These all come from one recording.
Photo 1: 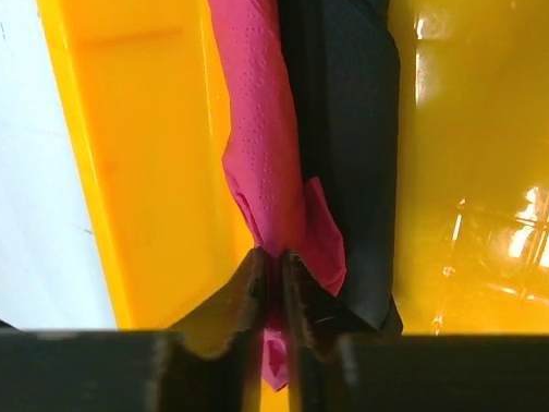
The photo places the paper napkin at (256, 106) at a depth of 131 mm.
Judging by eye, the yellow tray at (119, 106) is 145 mm from the camera.
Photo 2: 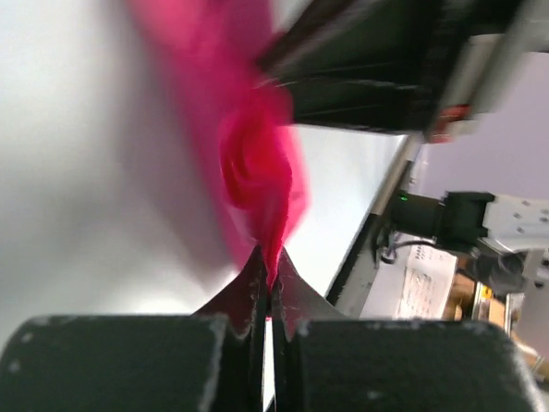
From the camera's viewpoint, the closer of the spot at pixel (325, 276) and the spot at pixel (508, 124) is the spot at pixel (325, 276).
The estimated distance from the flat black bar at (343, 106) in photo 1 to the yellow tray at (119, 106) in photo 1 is 76 mm.
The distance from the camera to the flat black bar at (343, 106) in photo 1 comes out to 144 mm.
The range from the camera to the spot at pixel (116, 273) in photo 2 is 130 mm.
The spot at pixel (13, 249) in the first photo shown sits 357 mm from the camera.
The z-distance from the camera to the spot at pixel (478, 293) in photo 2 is 4272 mm.
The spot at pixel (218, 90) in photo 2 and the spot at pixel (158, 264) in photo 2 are 78 mm apart.
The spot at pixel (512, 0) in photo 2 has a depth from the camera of 115 mm.
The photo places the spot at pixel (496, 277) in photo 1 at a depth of 153 mm.
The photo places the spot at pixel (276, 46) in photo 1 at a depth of 130 mm.
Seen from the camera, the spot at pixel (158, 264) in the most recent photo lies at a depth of 147 mm.
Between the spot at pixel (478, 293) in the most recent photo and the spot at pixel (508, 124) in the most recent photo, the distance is 4252 mm.
